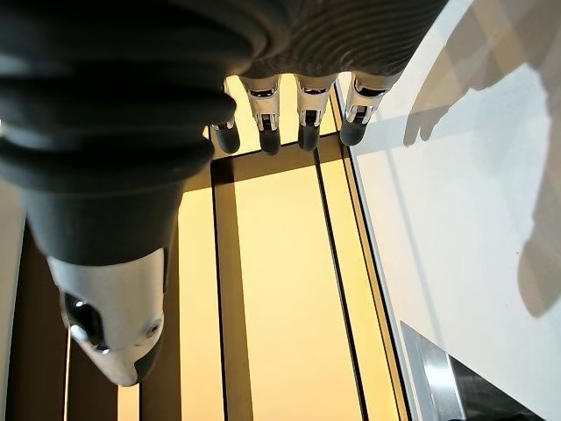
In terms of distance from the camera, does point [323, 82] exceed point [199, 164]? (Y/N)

Y

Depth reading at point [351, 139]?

Around 0.154 m

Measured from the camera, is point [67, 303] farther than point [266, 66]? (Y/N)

N

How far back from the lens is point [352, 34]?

Around 0.071 m

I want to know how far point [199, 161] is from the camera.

Around 0.062 m

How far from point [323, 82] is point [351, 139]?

Around 0.047 m

